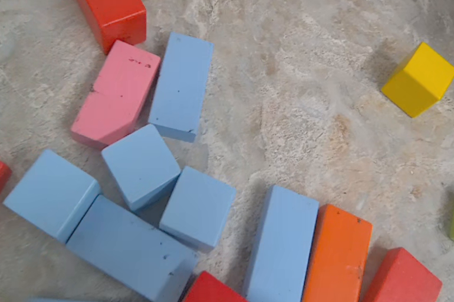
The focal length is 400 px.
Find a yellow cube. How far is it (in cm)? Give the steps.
Position in the image: (417, 83)
Endpoints: (400, 64), (440, 98)
Apparent size = sqrt((440 - 400)**2 + (98 - 64)**2) = 52 px
Physical size ~ 3.1 cm
Distance from the camera = focal length * physical size / apparent size = 400 * 3.1 / 52 = 23.8 cm
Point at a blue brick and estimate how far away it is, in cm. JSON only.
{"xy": [115, 240], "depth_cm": 19.0}
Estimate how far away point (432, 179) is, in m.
0.253
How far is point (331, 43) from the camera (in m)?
0.278
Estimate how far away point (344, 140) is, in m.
0.251
